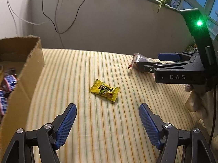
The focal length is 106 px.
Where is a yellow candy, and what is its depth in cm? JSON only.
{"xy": [104, 90], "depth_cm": 18.2}
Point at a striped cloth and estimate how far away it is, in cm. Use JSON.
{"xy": [92, 134], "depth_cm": 13.5}
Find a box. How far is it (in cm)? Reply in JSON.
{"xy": [24, 73], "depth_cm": 10.8}
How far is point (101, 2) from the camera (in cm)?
43.4
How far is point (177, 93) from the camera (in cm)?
23.0
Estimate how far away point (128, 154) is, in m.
0.122
